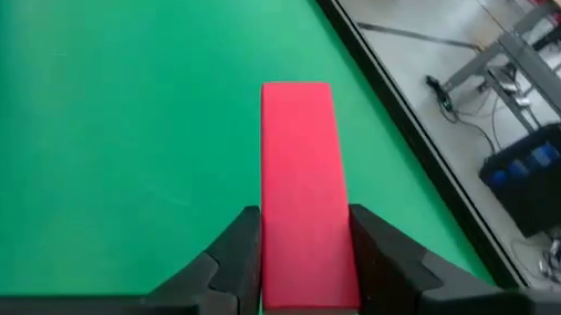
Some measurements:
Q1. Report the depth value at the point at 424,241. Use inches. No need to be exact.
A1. It's about 12 in away.

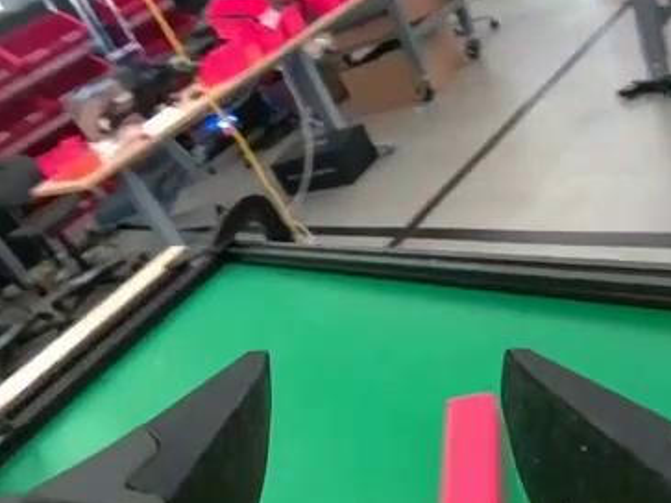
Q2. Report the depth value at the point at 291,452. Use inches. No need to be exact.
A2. It's about 15 in away.

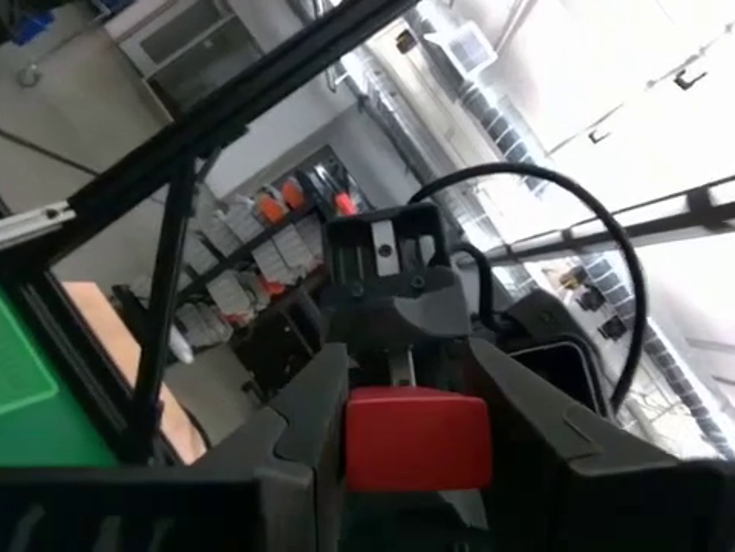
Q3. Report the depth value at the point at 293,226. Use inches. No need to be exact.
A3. It's about 94 in away.

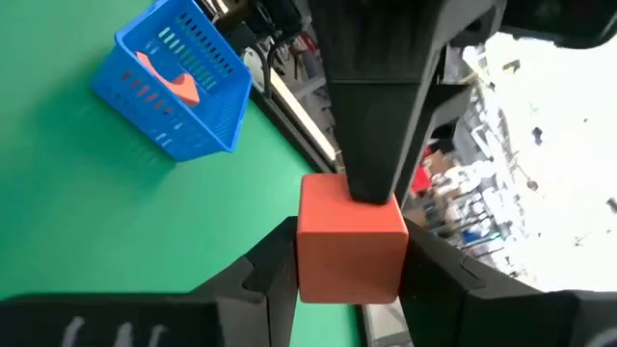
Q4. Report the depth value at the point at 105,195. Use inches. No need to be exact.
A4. It's about 8 in away.

